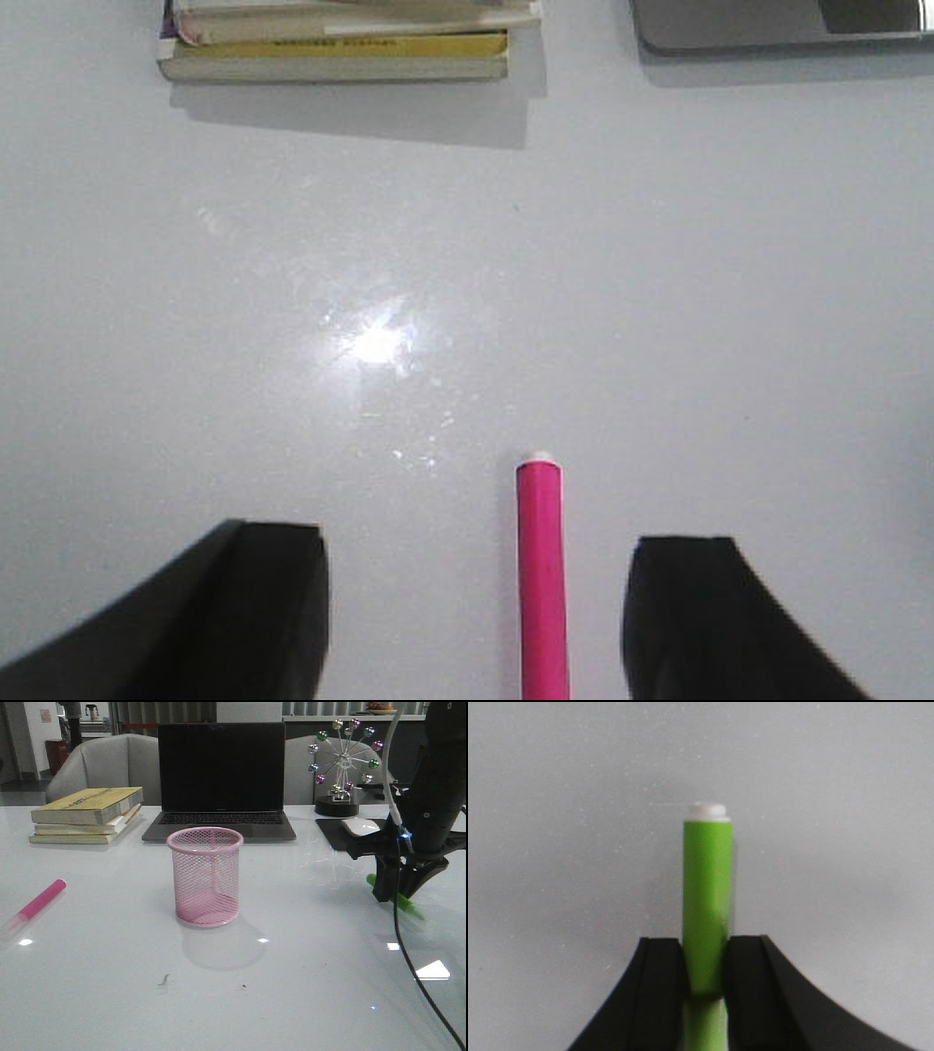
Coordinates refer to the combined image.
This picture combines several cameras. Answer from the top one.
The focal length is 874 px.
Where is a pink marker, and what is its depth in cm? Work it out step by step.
Pixel: (543, 607)
Opposite edges: (521, 652), (567, 650)
Size in pixels = sqrt((567 - 521)^2 + (652 - 650)^2) = 46 px
Physical size: about 1.5 cm
Distance from the camera = focal length * physical size / size in pixels = 874 * 1.5 / 46 = 28.5 cm
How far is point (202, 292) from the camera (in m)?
0.351
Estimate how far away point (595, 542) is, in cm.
31.1
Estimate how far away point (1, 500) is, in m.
0.314
